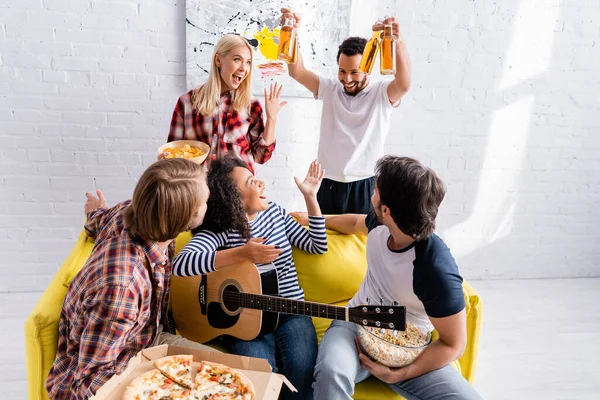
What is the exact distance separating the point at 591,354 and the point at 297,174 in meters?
1.87

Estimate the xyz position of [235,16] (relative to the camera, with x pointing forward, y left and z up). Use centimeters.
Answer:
(288, 35, 99)

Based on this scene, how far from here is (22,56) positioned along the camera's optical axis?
2.77 metres

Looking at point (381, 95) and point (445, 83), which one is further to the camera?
point (445, 83)

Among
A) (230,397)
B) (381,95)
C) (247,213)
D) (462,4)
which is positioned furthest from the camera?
(462,4)

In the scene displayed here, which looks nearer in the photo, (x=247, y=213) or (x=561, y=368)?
(x=247, y=213)

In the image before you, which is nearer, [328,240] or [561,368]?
[328,240]

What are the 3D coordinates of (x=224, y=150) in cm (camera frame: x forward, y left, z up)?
(248, 35, 23)

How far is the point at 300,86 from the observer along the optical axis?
304cm

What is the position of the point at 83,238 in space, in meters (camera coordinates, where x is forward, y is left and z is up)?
(2.09, 0.85, -0.15)

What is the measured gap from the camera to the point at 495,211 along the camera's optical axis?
3525 mm

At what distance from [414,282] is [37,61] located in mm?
2279

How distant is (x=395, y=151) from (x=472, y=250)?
92cm

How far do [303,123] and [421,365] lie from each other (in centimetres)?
178

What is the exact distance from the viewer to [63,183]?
2.99m

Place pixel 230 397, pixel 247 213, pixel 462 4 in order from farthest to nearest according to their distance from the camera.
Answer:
pixel 462 4 > pixel 247 213 > pixel 230 397

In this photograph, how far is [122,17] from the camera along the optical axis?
2793mm

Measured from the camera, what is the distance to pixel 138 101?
292 centimetres

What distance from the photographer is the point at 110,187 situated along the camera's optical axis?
3.04 m

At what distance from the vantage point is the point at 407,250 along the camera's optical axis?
5.60 ft

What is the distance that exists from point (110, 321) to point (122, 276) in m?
0.12

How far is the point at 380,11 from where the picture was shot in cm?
301

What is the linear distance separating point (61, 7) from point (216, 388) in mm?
2208
